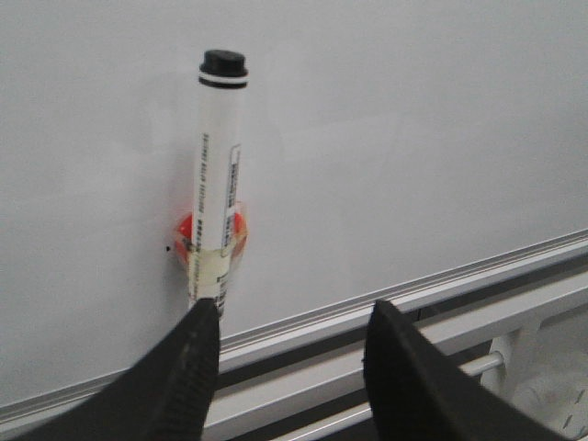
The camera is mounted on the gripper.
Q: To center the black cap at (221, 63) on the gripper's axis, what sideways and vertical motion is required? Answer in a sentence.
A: To center the black cap at (221, 63) on the tool axis, the gripper moves 0.022 meters to the left and 0.062 meters up.
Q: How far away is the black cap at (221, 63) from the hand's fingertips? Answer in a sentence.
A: The separation between the fingertips and the black cap at (221, 63) measures 0.083 meters.
